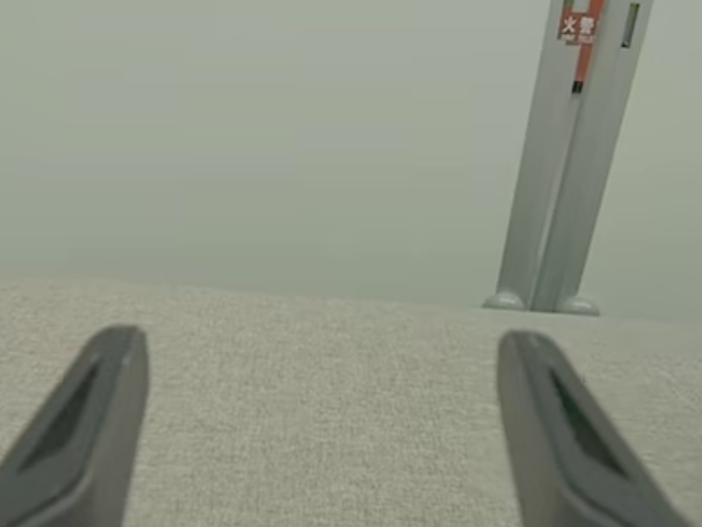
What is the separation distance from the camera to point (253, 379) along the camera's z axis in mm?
386

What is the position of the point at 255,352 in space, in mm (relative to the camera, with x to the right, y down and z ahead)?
(-45, 42, 413)

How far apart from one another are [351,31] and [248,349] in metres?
0.37

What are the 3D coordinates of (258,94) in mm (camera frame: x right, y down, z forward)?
(-75, -138, 727)

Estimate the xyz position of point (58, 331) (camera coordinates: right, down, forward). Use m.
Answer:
(-0.141, 0.033, 0.417)

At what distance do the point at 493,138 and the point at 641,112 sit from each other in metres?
0.12

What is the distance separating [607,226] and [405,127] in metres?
0.20

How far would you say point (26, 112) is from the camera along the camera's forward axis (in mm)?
722

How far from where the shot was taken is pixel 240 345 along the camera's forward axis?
0.42 m

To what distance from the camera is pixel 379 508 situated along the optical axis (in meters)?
0.31

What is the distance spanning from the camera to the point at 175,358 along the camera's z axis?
15.72 inches

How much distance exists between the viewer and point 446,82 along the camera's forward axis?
73.2 centimetres

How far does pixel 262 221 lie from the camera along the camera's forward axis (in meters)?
0.77

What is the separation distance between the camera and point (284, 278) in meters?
0.80

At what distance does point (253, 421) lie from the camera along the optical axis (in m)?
0.35
